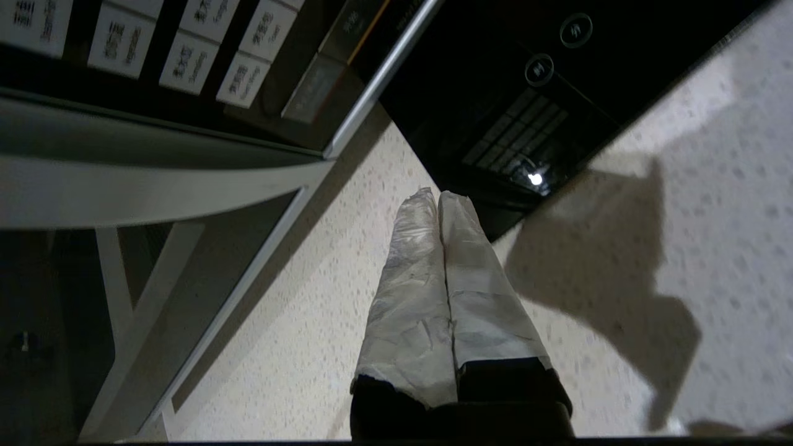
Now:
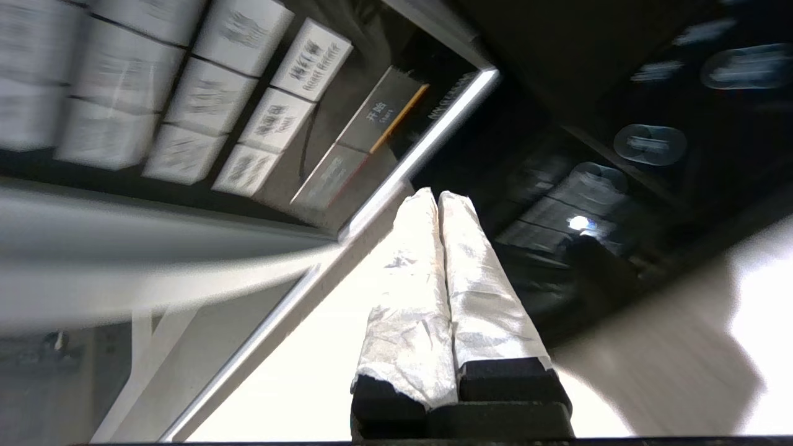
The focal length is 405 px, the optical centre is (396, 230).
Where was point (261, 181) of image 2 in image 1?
[256, 92]
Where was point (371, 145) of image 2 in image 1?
[348, 57]
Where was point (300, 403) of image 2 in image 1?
[300, 330]
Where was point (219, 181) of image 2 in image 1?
[221, 91]
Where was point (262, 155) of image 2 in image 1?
[256, 65]
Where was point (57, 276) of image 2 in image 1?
[99, 167]
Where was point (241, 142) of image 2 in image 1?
[240, 51]
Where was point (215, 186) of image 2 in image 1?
[218, 96]
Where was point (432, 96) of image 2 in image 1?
[397, 6]
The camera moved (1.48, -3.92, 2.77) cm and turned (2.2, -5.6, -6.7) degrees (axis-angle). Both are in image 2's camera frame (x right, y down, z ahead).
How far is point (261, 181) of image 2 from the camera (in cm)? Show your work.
Same point in image 1: (256, 92)
Lens distortion: small
With the camera's turn undone = (256, 92) rotated by (-2.2, 5.6, 6.7) degrees = (316, 100)
Shift in y = 100 − 181 = -81 px
Pixels from centre = 100 − 230 = -130 px
Depth = (focal length × move down − pixels from centre × move ahead) ÷ shift = (405 × (-3.92) − (-130) × 2.77) ÷ (-81) = (-1587.6 − (-360.1)) ÷ (-81) = -1227.5 ÷ (-81) = 15.2 cm
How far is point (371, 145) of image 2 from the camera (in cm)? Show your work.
Same point in image 1: (348, 57)
Lens distortion: small
With the camera's turn undone = (348, 57) rotated by (-2.2, 5.6, 6.7) degrees = (407, 74)
Shift in y = 74 − 145 = -71 px
Pixels from centre = 74 − 230 = -156 px
Depth = (focal length × move down − pixels from centre × move ahead) ÷ shift = (405 × (-3.92) − (-156) × 2.77) ÷ (-71) = (-1587.6 − (-432.12)) ÷ (-71) = -1155.48 ÷ (-71) = 16.3 cm
